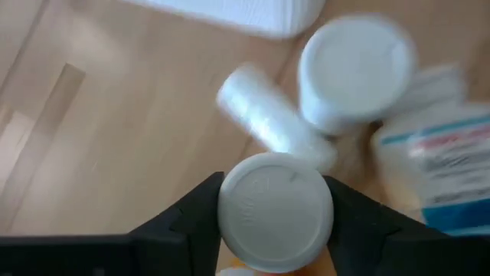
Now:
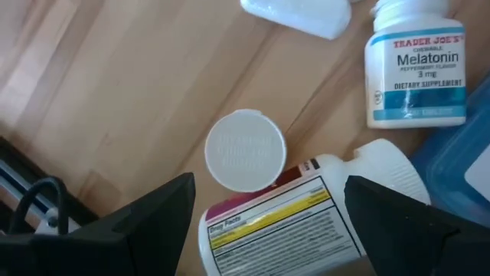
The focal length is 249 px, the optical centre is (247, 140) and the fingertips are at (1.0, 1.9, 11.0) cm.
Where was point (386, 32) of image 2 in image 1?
[405, 130]
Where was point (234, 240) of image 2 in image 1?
out of view
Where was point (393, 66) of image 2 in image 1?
[423, 173]
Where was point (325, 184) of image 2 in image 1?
out of view
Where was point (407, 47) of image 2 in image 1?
[437, 147]
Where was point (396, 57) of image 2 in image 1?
[425, 161]
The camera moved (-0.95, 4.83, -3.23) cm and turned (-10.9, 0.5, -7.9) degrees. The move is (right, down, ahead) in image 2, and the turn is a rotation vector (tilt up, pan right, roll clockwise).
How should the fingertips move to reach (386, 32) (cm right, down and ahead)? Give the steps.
Match in image 1: (405, 130)
Lens distortion: small
With the camera's turn undone = (405, 130) rotated by (10.9, -0.5, 7.9) degrees = (408, 104)
Disparity in y = 104 - 32 = 72 px
Pixels from centre = 104 - 140 = -36 px
Depth = (focal length × move down - pixels from centre × move ahead) / disparity = (249 × 4.83 - (-36) × (-3.23)) / 72 = (1202.67 - 116.28) / 72 = 1086.39 / 72 = 15.1 cm
Right of the camera ≈ 8.6 cm
Down from the camera ≈ -6.6 cm
Offset = (right, down, depth) - fingertips = (8.6, -6.6, 15.1) - (1.0, 1.9, 11.0) = (7.6, -8.5, 4.1) cm
If I closed now, would that point be between the fingertips? no
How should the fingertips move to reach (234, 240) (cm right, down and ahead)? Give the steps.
Match in image 1: out of view, so can't triangulate
Depth by eye ≈ 14.5 cm
Right of the camera = (x - centre x) × depth / focal length = (234 - 247) × 14.5 / 249 = -0.8 cm
Down from the camera = (y - centre y) × depth / focal length = (240 - 140) × 14.5 / 249 = 5.8 cm
Offset = (right, down, depth) - fingertips = (-0.8, 5.8, 14.5) - (1.0, 1.9, 11.0) = (-1.8, 3.9, 3.5) cm
If I closed now, would that point be between the fingertips? no
